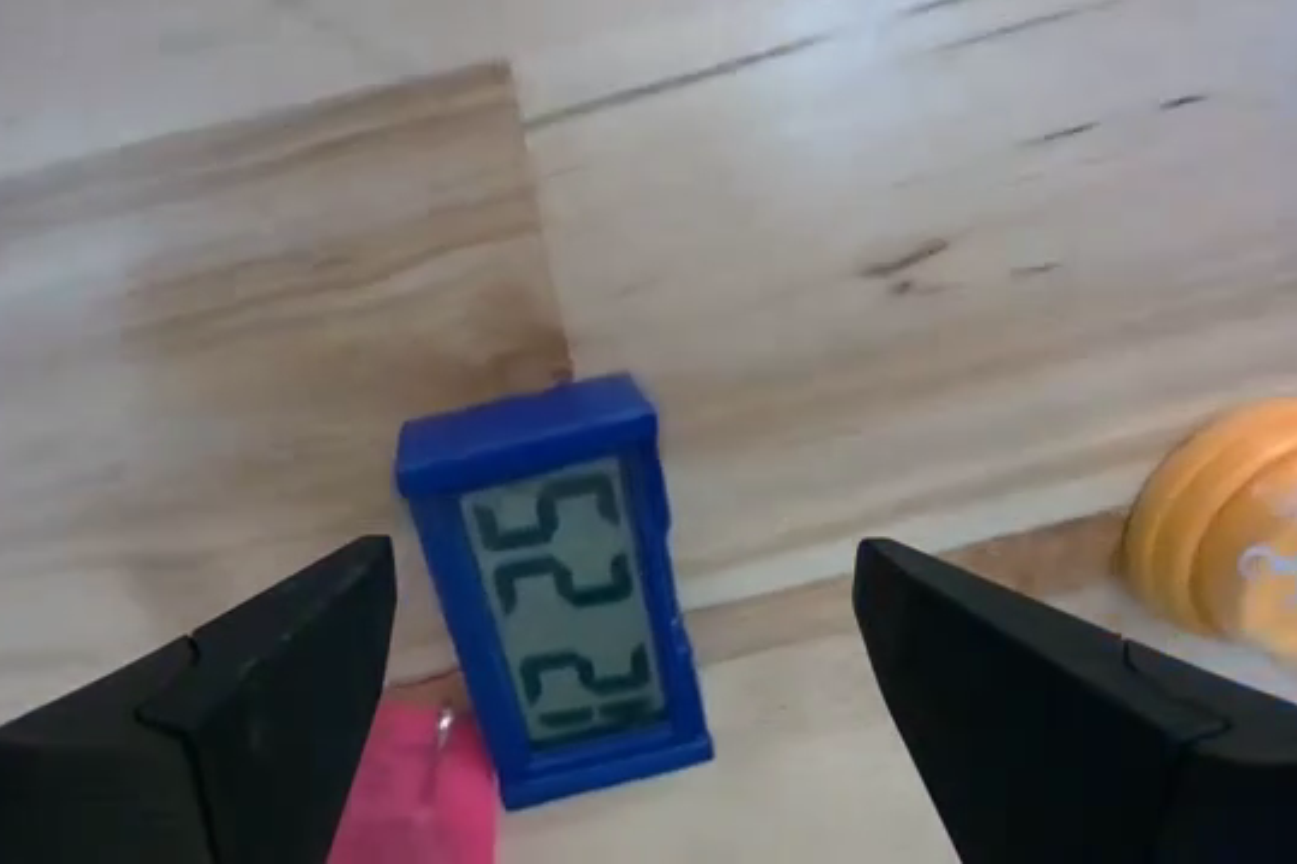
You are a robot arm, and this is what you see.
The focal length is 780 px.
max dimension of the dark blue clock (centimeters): 6.1
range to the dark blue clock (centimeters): 10.7
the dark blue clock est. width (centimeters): 3.1
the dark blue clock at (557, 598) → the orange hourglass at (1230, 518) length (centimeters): 10.6
